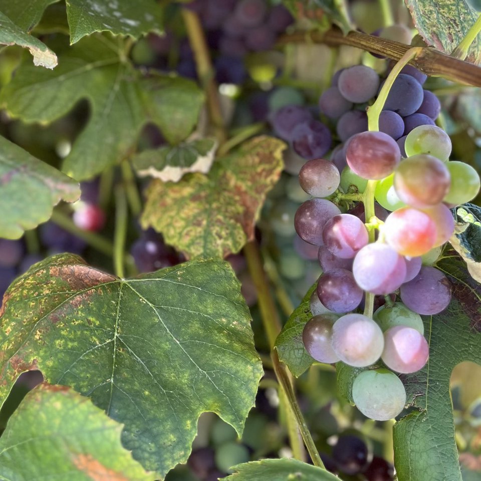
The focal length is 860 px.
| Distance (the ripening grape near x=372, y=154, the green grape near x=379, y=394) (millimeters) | 84 |
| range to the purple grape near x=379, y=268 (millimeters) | 285 |
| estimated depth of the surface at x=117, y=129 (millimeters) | 441 |
